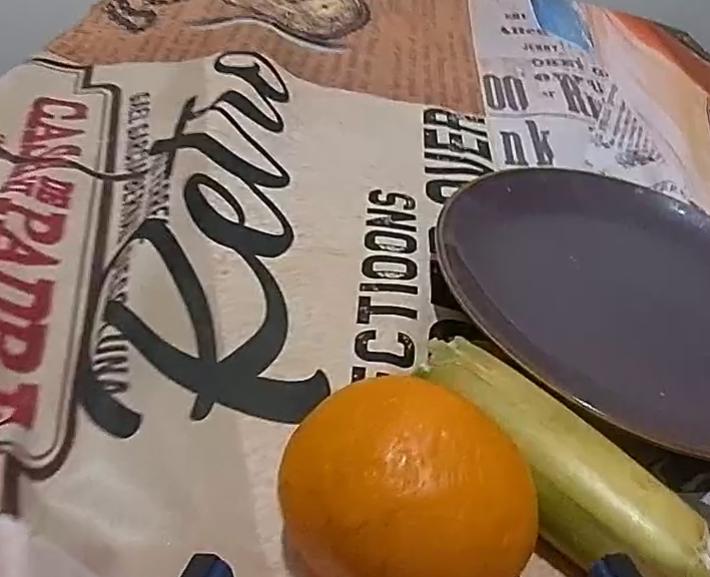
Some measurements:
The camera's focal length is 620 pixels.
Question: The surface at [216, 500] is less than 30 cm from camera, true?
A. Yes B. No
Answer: A

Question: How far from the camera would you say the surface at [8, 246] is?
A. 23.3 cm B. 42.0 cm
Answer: A

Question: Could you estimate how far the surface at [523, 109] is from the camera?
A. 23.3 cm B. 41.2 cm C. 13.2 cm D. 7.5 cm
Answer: B

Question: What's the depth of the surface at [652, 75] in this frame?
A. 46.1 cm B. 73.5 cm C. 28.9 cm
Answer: A

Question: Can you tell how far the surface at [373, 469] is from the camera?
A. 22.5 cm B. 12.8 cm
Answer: B

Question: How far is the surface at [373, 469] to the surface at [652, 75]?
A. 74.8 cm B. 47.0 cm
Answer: B

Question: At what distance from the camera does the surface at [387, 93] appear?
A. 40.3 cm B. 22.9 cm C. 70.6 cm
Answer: A

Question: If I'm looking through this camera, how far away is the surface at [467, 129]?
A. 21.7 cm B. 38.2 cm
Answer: B

